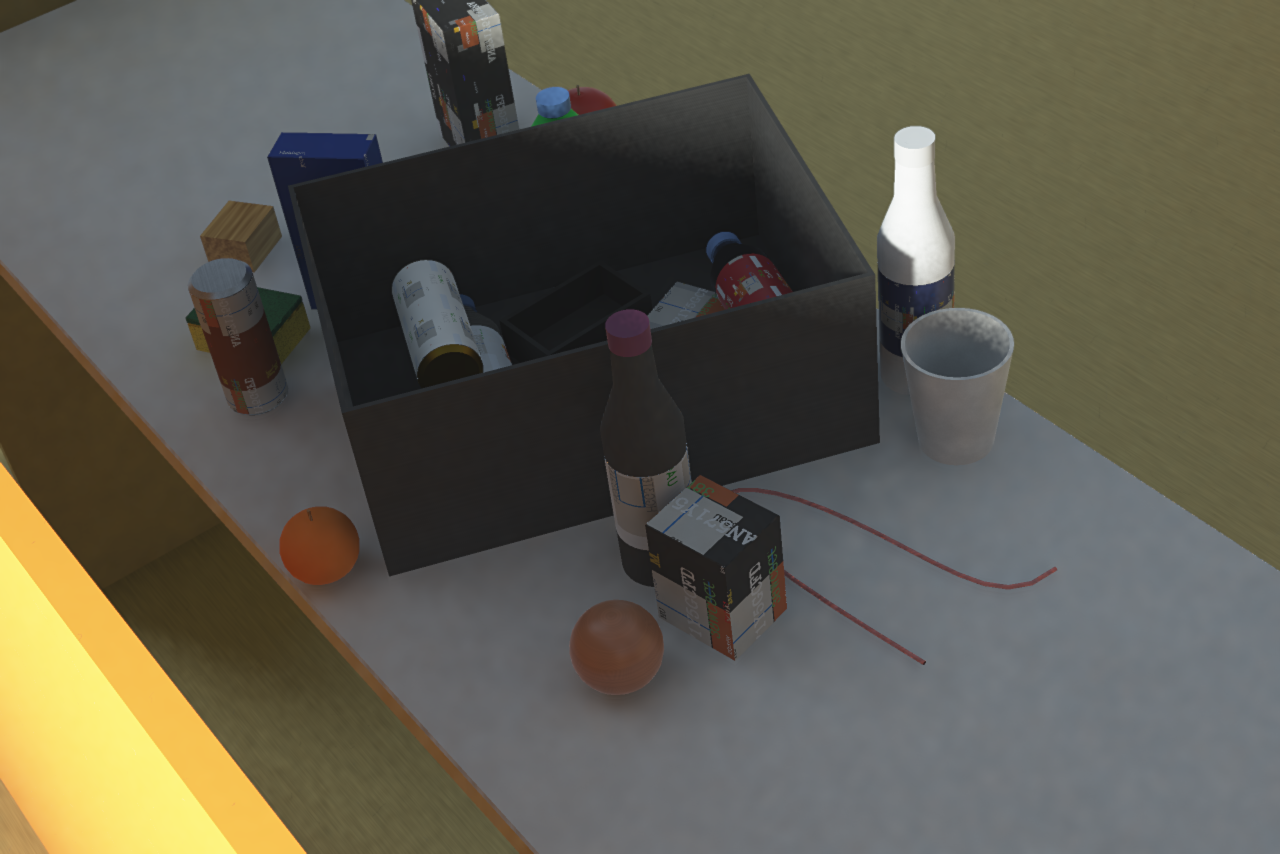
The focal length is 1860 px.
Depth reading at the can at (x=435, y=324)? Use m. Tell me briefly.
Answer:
1.48 metres, roughly.
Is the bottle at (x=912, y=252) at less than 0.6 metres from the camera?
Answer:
no
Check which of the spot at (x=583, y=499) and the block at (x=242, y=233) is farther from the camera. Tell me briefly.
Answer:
the block at (x=242, y=233)
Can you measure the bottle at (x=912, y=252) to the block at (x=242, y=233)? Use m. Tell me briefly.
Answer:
Best guess: 0.65 metres.
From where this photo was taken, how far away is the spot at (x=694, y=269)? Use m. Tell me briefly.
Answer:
Looks like 1.67 metres.
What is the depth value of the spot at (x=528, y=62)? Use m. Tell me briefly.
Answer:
Estimated at 3.56 metres.
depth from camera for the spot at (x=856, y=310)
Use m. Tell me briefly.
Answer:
About 1.38 metres from the camera.
